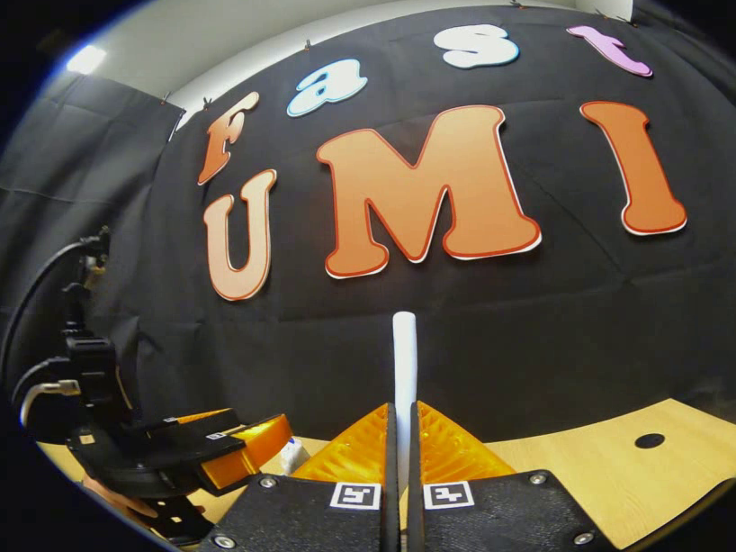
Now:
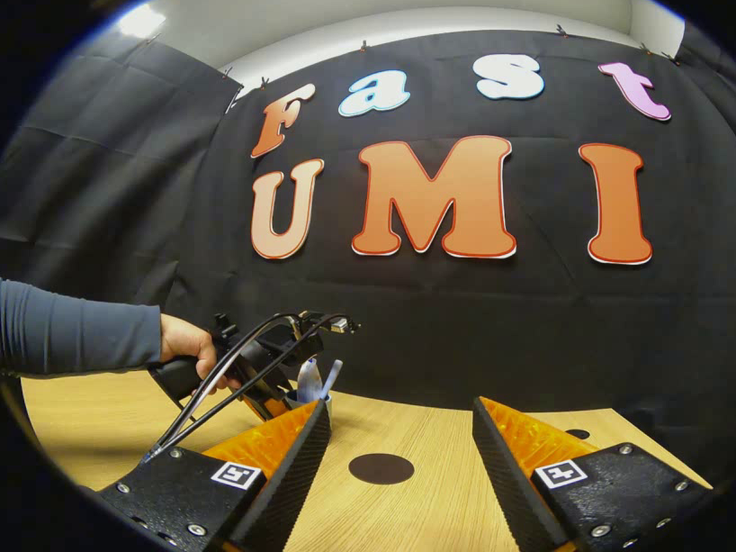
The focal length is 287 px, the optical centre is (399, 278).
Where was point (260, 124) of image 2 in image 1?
[204, 147]
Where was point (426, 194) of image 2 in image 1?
[409, 187]
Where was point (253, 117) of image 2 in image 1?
[197, 141]
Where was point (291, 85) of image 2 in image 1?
[234, 99]
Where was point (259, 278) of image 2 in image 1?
[228, 325]
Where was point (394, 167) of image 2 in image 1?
[363, 161]
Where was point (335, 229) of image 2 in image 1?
[302, 251]
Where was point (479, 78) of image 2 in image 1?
[443, 51]
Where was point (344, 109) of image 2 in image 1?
[293, 109]
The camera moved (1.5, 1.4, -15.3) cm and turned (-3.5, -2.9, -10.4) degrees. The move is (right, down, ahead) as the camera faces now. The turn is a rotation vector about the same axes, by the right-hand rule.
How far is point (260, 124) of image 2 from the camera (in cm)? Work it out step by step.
In image 1: (204, 147)
Lens distortion: too large to triangulate
Depth by eye: about 83.5 cm
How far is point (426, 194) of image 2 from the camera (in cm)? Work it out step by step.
In image 1: (409, 187)
Lens distortion: too large to triangulate
Depth by eye: about 58.5 cm
